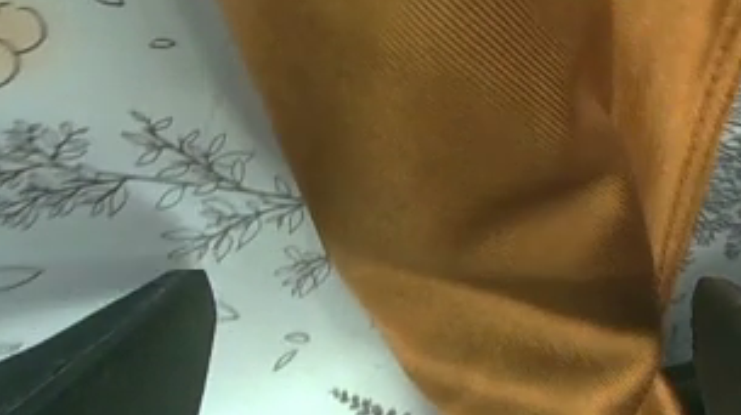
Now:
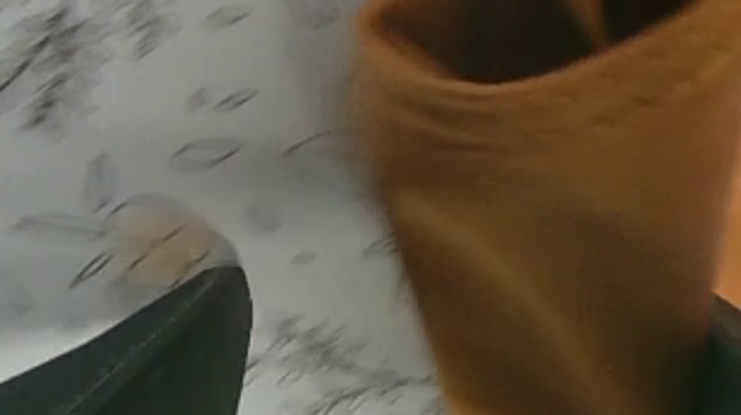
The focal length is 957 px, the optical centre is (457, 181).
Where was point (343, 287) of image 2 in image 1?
[216, 82]
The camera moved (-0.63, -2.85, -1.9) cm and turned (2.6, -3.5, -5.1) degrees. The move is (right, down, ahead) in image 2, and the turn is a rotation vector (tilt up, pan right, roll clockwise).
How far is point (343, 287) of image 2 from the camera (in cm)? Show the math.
Match in image 1: (216, 82)
Lens distortion: small
Corrected for the turn = (216, 82) rotated by (-2.6, 3.5, 5.1) degrees = (286, 109)
Disparity in y = 109 − 287 = -178 px
Pixels from centre = 109 − 181 = -72 px
Depth = (focal length × move down − pixels from centre × move ahead) / disparity = (957 × (-2.85) − (-72) × (-1.9)) / (-178) = (-2727.45 − 136.8) / (-178) = -2864.25 / (-178) = 16.1 cm
